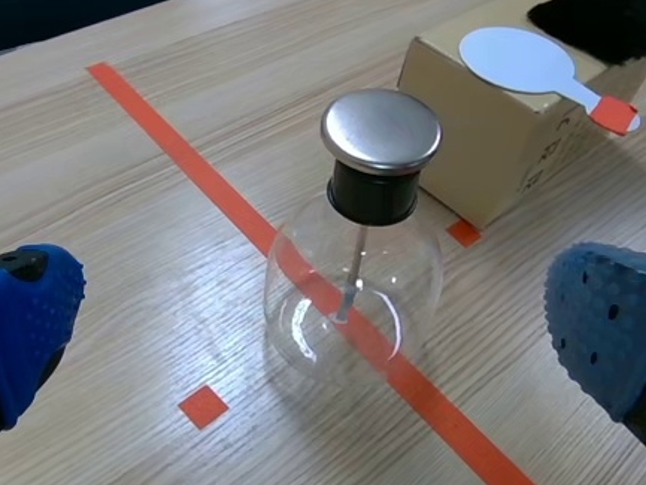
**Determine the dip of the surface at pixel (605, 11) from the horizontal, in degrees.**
6

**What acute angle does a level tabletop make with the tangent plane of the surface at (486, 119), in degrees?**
85

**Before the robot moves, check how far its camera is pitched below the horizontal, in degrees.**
50

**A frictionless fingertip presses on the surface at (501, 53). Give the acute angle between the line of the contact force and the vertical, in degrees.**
2

